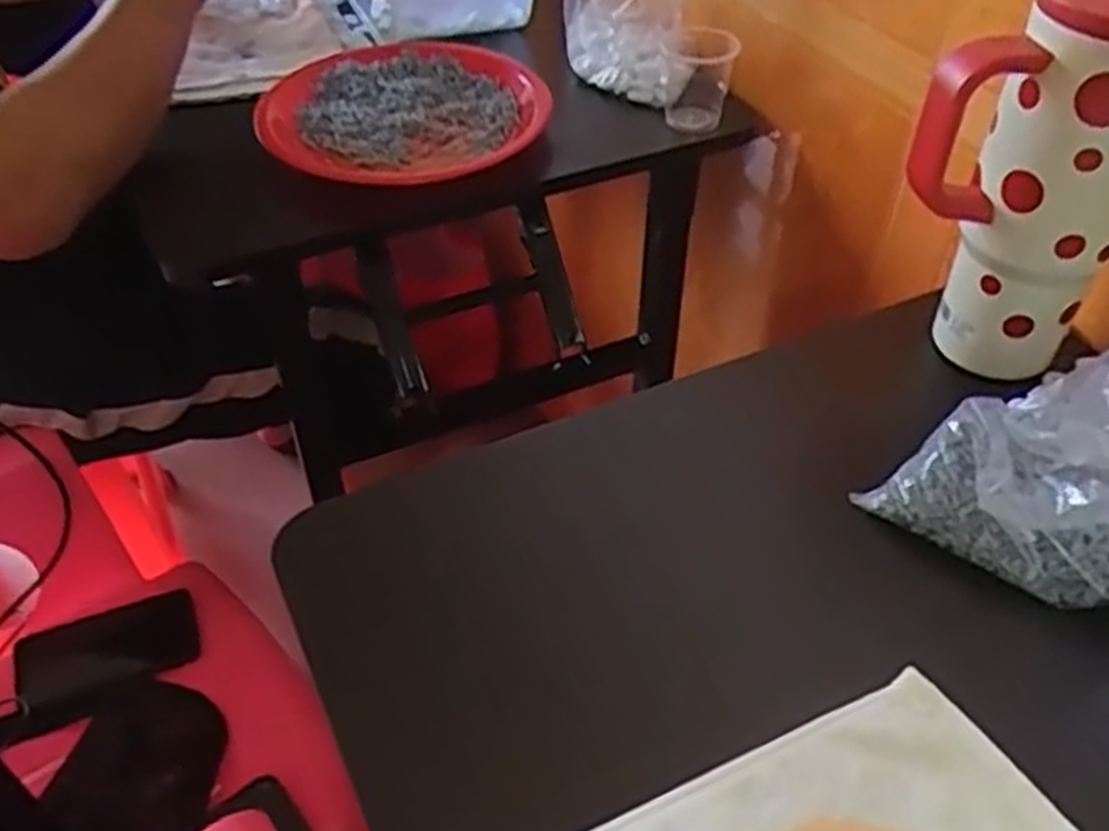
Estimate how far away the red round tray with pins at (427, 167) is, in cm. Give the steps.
Edge pixels: (254, 112), (551, 112)
Physical size across the view ≈ 24.1 cm
Size in the image = 551 - 254 = 297 px
Focal length ≈ 960 px
Distance from the camera = focal length × physical size / size in the image = 960 × 24.1 / 297 = 77.9 cm
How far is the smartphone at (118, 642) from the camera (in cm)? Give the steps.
Edge pixels: (14, 677), (197, 621)
Physical size across the view ≈ 18.5 cm
Size in the image = √((197 - 14)² + (677 - 621)²) = 191 px
Distance from the camera = focal length × physical size / size in the image = 960 × 18.5 / 191 = 93.0 cm
